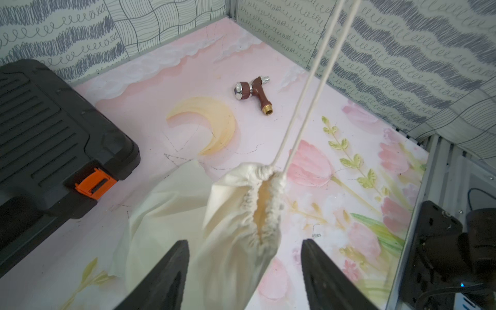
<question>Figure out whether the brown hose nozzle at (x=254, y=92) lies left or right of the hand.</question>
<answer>right</answer>
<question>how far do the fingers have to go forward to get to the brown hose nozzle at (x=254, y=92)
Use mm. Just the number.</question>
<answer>381</answer>
